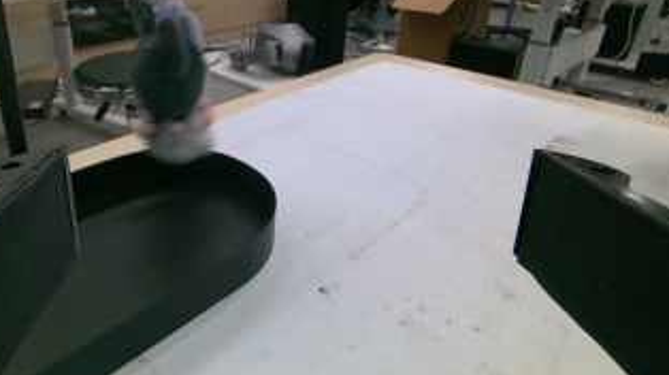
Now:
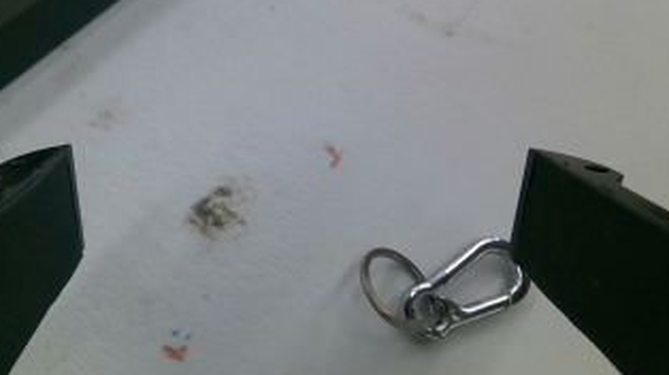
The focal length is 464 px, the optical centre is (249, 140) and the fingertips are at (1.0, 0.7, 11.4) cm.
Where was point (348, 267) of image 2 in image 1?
out of view
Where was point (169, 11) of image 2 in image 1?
[247, 336]
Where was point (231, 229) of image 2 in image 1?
out of view
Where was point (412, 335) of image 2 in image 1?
out of view
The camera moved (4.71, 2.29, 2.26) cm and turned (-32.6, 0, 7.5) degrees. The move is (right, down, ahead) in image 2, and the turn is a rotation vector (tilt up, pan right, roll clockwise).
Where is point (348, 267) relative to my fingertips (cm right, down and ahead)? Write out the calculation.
Same point in image 1: out of view, so can't triangulate
Depth by eye ≈ 17.5 cm
Right of the camera = (x - centre x) * depth / focal length = (348 - 249) * 17.5 / 464 = 3.7 cm
Down from the camera = (y - centre y) * depth / focal length = (267 - 140) * 17.5 / 464 = 4.8 cm
Offset = (right, down, depth) - fingertips = (3.7, 4.8, 17.5) - (1.0, 0.7, 11.4) = (2.7, 4.1, 6.1) cm
Between the fingers? no
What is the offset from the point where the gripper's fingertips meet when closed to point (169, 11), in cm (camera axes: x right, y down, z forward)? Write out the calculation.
Same point in image 1: (247, 336)
Lens distortion: small
With the camera's turn undone = (247, 336) rotated by (32.6, 0, -7.5) degrees = (254, 60)
Shift in x = 254 - 169 = 85 px
Pixels from centre = 254 - 249 = 5 px
Depth = (focal length * move right - pixels from centre * move ahead) / shift = (464 * 4.71 - 5 * 2.26) / 85 = (2185.44 - 11.3) / 85 = 2174.14 / 85 = 25.6 cm
Right of the camera = (x - centre x) * depth / focal length = (169 - 249) * 25.6 / 464 = -4.4 cm
Down from the camera = (y - centre y) * depth / focal length = (11 - 140) * 25.6 / 464 = -7.1 cm
Offset = (right, down, depth) - fingertips = (-4.4, -7.1, 25.6) - (1.0, 0.7, 11.4) = (-5.4, -7.8, 14.2) cm
Between the fingers? no
